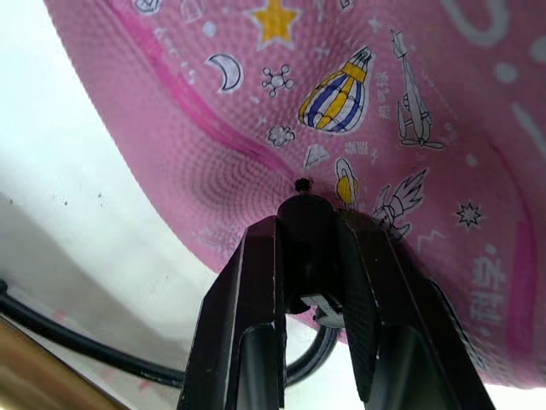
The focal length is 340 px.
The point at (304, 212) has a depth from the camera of 9.2 centimeters.
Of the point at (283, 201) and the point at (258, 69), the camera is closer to the point at (258, 69).
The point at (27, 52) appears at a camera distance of 15.6 centimeters.
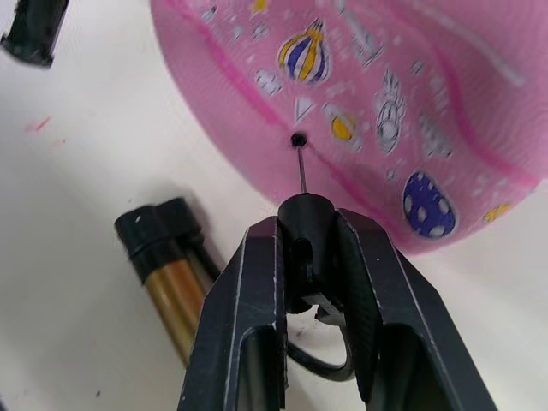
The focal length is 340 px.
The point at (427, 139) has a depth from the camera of 10.9 centimeters.
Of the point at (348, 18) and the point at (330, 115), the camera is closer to the point at (348, 18).
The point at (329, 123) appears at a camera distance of 13.8 centimeters.
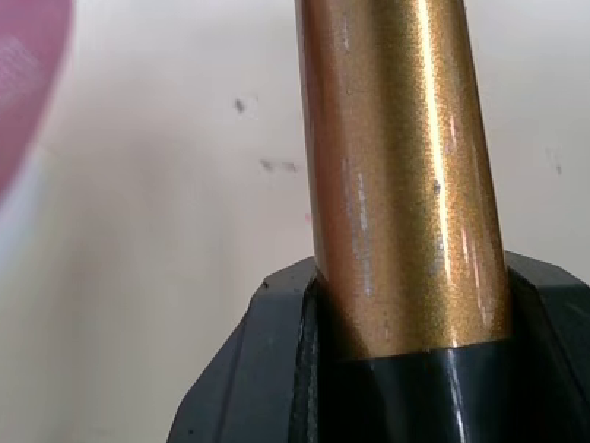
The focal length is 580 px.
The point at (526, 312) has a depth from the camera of 7.1 centimeters.
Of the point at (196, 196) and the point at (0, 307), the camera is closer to the point at (0, 307).
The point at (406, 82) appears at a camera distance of 7.8 centimeters.
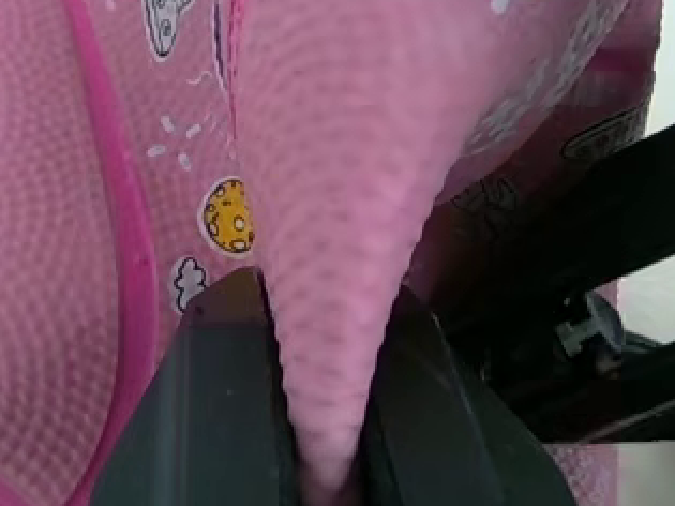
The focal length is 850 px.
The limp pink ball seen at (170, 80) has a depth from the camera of 10.8 centimeters.
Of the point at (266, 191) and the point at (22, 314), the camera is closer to the point at (266, 191).
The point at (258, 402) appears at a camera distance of 6.4 centimeters.
